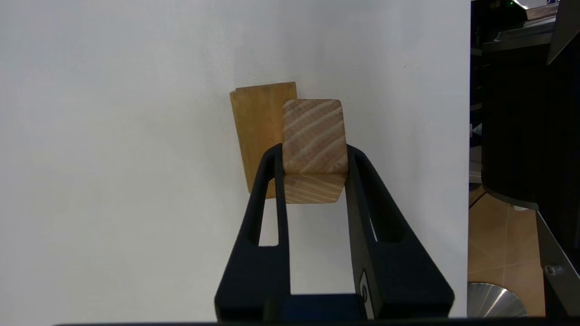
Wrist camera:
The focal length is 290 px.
Question: Teleop here, how wide is the triangular building block at (x=313, y=149) so I can set the jaws?
Answer: about 0.025 m

Question: How far apart, point to point, are the rectangular building blocks at (x=261, y=131) and the triangular building block at (x=313, y=149)?
Answer: about 0.053 m

Question: How much distance separates the camera from the rectangular building blocks at (x=261, y=131)?
Answer: about 0.157 m

